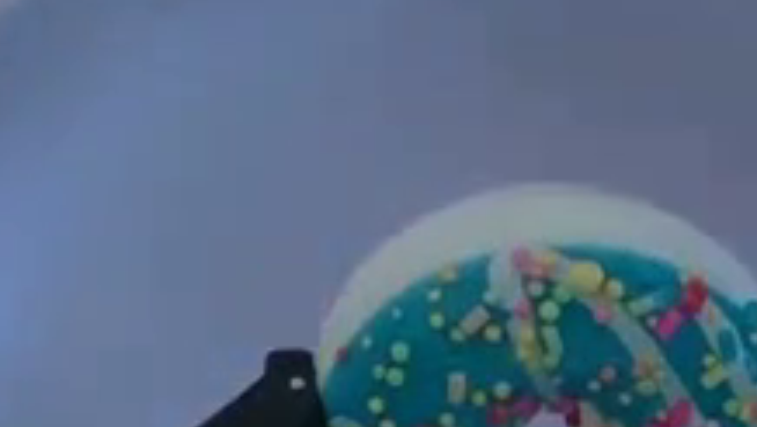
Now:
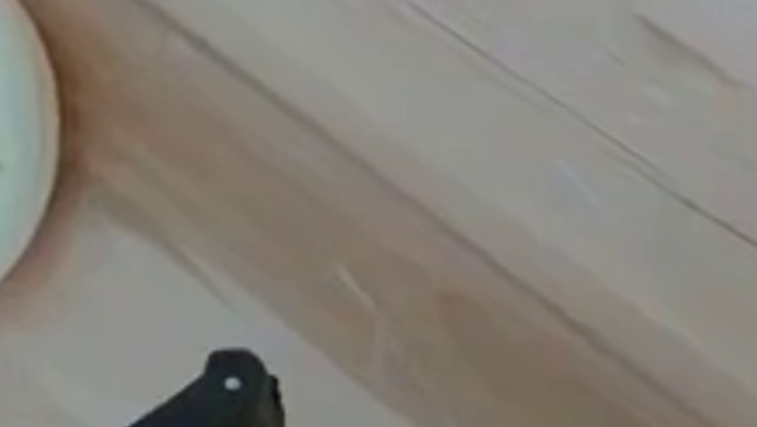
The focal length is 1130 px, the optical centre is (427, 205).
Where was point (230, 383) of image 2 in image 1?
on the gripper
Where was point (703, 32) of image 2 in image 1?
out of view
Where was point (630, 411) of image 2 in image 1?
out of view
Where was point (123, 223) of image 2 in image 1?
out of view
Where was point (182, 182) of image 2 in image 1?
out of view
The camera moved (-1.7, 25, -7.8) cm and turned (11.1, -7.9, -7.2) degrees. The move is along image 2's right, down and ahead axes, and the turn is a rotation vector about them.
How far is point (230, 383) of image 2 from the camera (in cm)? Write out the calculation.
Same point in image 1: it moves with the camera, so can't triangulate
Depth ≈ 10.0 cm
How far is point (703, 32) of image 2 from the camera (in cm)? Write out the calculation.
Same point in image 1: out of view, so can't triangulate
Depth ≈ 20.3 cm
